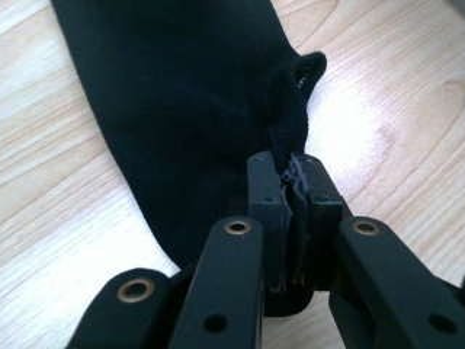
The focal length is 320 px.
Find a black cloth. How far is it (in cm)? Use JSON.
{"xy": [196, 79], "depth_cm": 11.0}
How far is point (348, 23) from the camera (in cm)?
13.9
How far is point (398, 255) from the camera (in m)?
0.06
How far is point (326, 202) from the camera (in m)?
0.07
